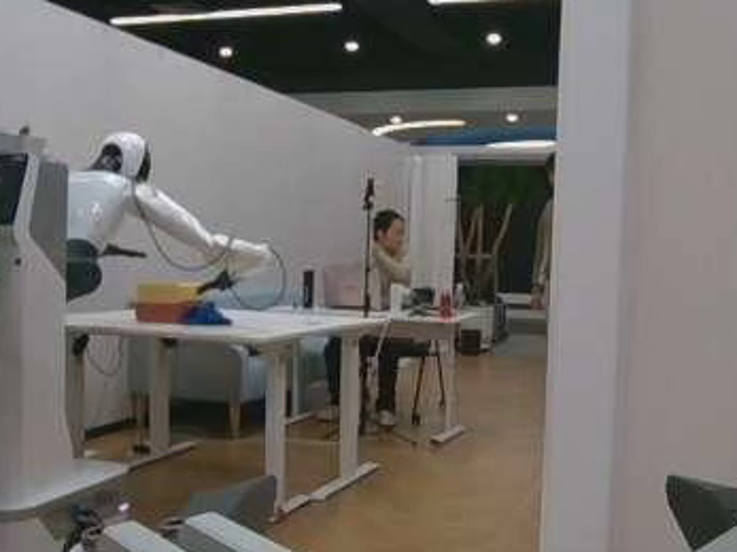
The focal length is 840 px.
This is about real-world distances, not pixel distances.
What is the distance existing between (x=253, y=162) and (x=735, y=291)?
17.227 ft

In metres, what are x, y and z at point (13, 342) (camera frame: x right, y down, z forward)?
(-0.998, 0.190, 2.430)

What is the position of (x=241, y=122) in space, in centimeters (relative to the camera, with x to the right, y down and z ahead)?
(-83.4, -101.8, 563.4)

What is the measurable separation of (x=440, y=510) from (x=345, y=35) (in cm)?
490.7

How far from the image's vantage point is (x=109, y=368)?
4579mm

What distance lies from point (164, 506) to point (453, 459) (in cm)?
154.6

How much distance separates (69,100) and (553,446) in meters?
4.124

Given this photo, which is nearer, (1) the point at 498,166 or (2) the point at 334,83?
(1) the point at 498,166

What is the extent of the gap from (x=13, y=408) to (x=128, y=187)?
33.63 inches

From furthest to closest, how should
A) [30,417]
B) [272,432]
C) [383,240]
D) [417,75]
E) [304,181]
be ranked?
[417,75]
[304,181]
[383,240]
[272,432]
[30,417]

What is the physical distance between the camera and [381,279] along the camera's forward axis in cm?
460.5

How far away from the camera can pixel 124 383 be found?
4.675m

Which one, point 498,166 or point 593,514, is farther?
point 498,166

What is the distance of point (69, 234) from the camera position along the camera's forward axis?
279.5 cm

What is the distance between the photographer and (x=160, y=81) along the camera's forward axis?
16.263 ft

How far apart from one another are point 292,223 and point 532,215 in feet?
5.994

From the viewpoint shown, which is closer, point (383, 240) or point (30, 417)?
point (30, 417)

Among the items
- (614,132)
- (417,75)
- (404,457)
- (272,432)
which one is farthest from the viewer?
(417,75)

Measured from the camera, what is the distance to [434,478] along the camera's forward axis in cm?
393.7

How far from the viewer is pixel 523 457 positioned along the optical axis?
4321 mm

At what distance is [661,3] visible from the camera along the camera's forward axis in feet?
2.313

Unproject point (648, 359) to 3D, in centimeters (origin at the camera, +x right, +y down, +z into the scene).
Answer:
(24.5, 7.3, 71.4)

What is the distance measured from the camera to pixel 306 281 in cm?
484.3
